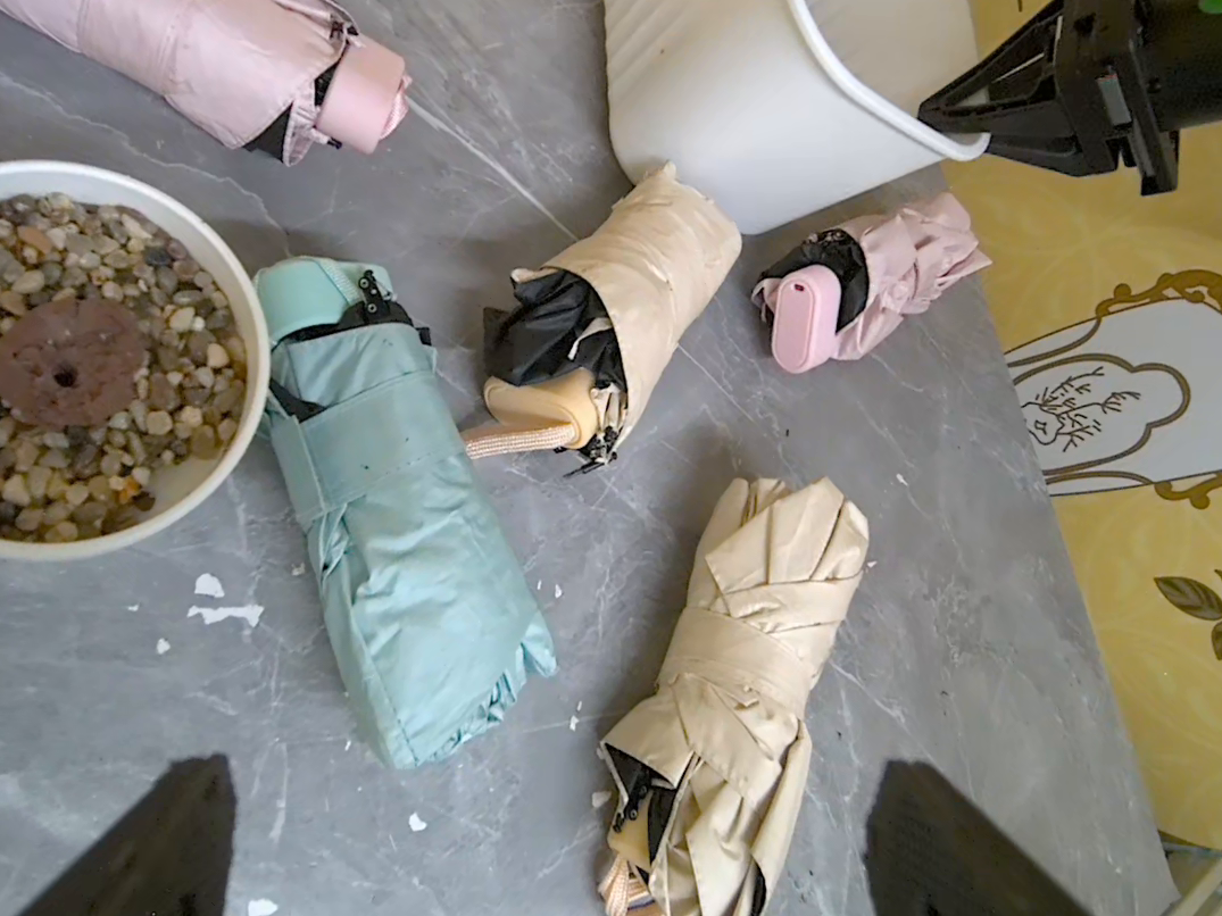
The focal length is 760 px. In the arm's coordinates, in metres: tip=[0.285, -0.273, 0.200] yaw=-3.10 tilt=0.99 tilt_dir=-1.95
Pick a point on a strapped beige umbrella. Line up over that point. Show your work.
Strapped beige umbrella: pixel (707, 755)
Going straight down, the gripper lands at: (227, 746)
Error right in the picture ≈ 0.166 m
Error up in the picture ≈ -0.005 m
Picture right, in the arm's axes = (cos(yaw), sin(yaw)) = (cos(-3.10), sin(-3.10)) = (-0.999, -0.042)
Picture up, in the arm's axes = (-sin(yaw), cos(yaw)) = (0.042, -0.999)
Move = error right * picture right + error up * picture up = 0.166 * (-0.999, -0.042) + (-0.005) * (0.042, -0.999) = (-0.166, -0.002) m
Goal = tip + move = (0.285, -0.273) + (-0.166, -0.002) = (0.119, -0.275) m
Distance to move = sqrt((-0.166)^2 + (-0.002)^2) = 0.166 m
Lined up already (within 0.02 m)? 0.166 >= 0.02, so no
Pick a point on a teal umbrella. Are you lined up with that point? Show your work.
Teal umbrella: pixel (434, 623)
Going straight down, the gripper lands at: (227, 746)
Error right in the picture ≈ 0.048 m
Error up in the picture ≈ 0.034 m
Picture right, in the arm's axes = (cos(yaw), sin(yaw)) = (cos(-3.10), sin(-3.10)) = (-0.999, -0.042)
Picture up, in the arm's axes = (-sin(yaw), cos(yaw)) = (0.042, -0.999)
Move = error right * picture right + error up * picture up = 0.048 * (-0.999, -0.042) + 0.034 * (0.042, -0.999) = (-0.047, -0.036) m
Goal = tip + move = (0.285, -0.273) + (-0.047, -0.036) = (0.238, -0.309) m
Distance to move = sqrt((-0.047)^2 + (-0.036)^2) = 0.059 m
Lined up (within 0.02 m)? 0.059 >= 0.02, so no
